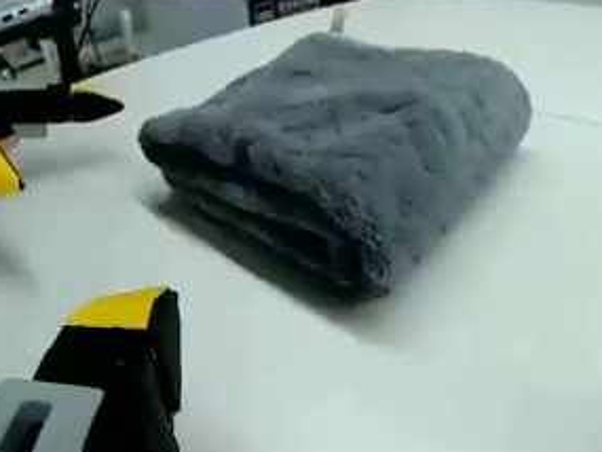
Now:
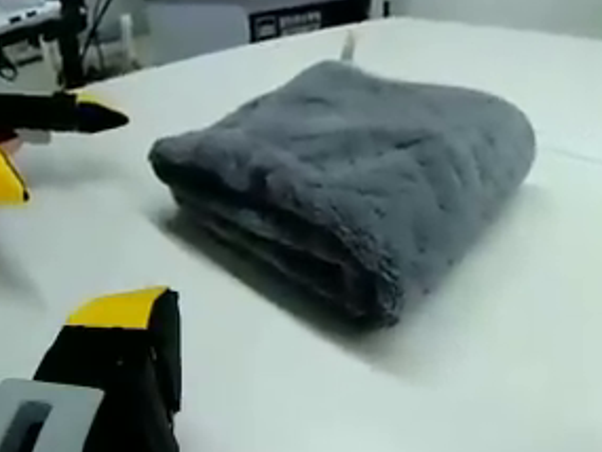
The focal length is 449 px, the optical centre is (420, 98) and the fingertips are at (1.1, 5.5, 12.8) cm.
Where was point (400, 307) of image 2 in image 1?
[388, 276]
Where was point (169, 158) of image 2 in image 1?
[157, 139]
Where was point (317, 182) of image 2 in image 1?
[297, 149]
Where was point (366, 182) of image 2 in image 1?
[349, 147]
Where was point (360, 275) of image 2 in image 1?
[344, 243]
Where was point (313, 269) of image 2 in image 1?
[297, 239]
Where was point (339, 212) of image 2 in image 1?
[319, 178]
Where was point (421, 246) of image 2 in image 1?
[404, 209]
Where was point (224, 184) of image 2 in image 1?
[208, 158]
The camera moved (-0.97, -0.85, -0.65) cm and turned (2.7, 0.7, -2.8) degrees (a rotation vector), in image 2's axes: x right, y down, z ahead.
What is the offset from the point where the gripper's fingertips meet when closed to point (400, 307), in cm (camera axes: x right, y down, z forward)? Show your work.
Match in image 1: (388, 276)
Lens distortion: significant, but it mostly cancels in the depth
Corrected for the turn = (388, 276) rotated by (-2.7, -0.7, 2.8) degrees = (372, 299)
Shift in x = 372 - 400 = -28 px
Pixels from centre = 372 - 420 = -48 px
Depth = (focal length * move right - pixels from centre * move ahead) / shift = (449 * (-0.97) - (-48) * (-0.65)) / (-28) = (-435.53 - 31.2) / (-28) = -466.73 / (-28) = 16.7 cm
Right of the camera ≈ -0.8 cm
Down from the camera ≈ 8.4 cm
From the fingertips = (right, down, depth) - fingertips = (-0.8, 8.4, 16.7) - (1.1, 5.5, 12.8) = (-1.9, 2.9, 3.9) cm
Between the fingers? no
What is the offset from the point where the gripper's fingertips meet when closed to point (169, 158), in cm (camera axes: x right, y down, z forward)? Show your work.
Match in image 1: (157, 139)
Lens distortion: too large to triangulate
Estimated depth ≈ 22.1 cm
Right of the camera ≈ -14.0 cm
Down from the camera ≈ 3.4 cm
From the fingertips = (right, down, depth) - fingertips = (-14.0, 3.4, 22.1) - (1.1, 5.5, 12.8) = (-15.1, -2.1, 9.3) cm
Between the fingers? no
